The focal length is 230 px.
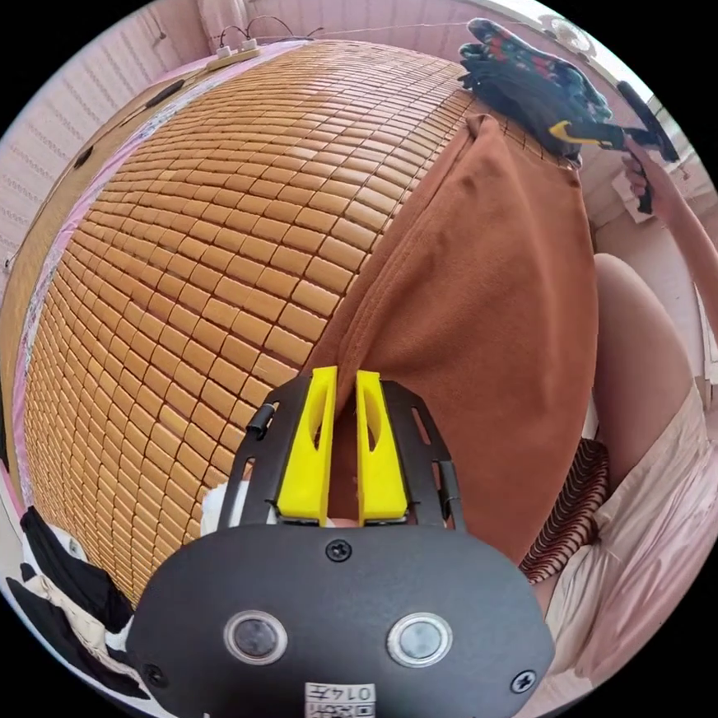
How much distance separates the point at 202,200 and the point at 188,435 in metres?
0.285

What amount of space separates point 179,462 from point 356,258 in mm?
276

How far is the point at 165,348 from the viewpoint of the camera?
0.656 feet

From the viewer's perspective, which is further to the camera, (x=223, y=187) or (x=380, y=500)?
(x=223, y=187)

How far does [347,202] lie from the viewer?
0.707ft

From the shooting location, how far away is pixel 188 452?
186 mm

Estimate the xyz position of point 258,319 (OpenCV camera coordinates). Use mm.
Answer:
(-93, -37, 203)

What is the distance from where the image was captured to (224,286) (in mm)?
207

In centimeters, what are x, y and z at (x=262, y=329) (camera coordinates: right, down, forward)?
(-8.8, -2.7, 20.1)

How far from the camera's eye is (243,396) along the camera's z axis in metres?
0.194

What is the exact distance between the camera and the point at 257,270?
8.21 inches

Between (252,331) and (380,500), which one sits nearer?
(380,500)

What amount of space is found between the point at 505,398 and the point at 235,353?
0.831 feet

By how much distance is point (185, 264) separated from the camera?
8.17 inches

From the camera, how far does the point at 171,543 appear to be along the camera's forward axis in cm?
16.5

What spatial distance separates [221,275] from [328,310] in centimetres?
12.3

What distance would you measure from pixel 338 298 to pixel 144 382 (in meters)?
0.239

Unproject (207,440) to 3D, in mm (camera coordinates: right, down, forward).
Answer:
(-147, 78, 189)

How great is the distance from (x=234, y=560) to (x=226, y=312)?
217mm

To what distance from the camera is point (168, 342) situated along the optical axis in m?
0.200
